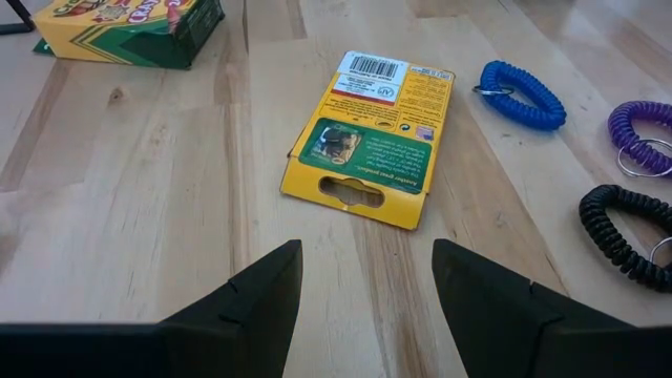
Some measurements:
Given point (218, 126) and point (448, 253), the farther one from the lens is point (218, 126).
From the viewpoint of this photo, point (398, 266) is 146 mm away.
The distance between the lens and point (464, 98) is 212 mm.
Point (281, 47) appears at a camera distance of 240 mm.
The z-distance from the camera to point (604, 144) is 191 mm.
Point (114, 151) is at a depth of 183 mm.
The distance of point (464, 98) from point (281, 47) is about 130 mm.
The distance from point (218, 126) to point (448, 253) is 151 mm.
